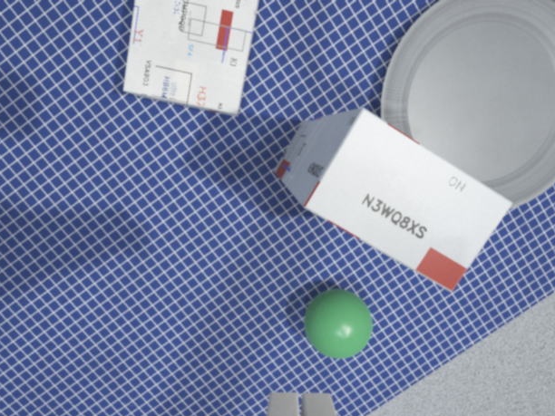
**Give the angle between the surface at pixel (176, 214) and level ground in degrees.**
0°

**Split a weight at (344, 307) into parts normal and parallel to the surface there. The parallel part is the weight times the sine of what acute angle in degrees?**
51°

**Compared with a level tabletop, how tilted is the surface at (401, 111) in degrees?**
25°

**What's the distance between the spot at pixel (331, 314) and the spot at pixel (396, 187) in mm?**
176mm

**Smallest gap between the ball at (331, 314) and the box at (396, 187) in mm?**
59mm

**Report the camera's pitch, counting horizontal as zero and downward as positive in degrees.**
79°

